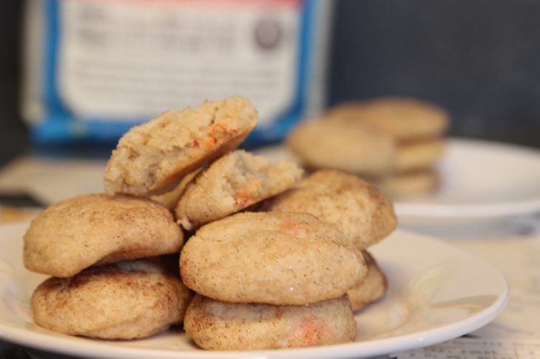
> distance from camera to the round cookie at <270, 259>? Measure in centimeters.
Roughly 42.4 cm from the viewpoint.
